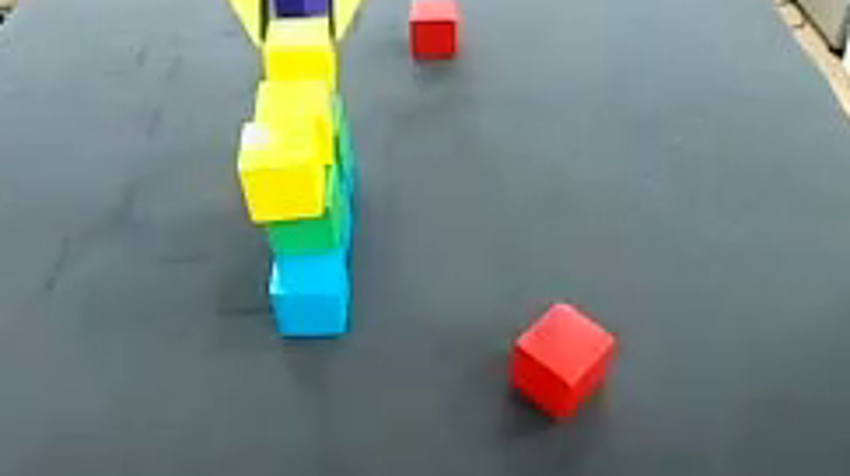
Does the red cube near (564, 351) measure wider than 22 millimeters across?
yes
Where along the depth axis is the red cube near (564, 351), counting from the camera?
293 millimeters
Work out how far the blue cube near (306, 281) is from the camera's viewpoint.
318 millimeters
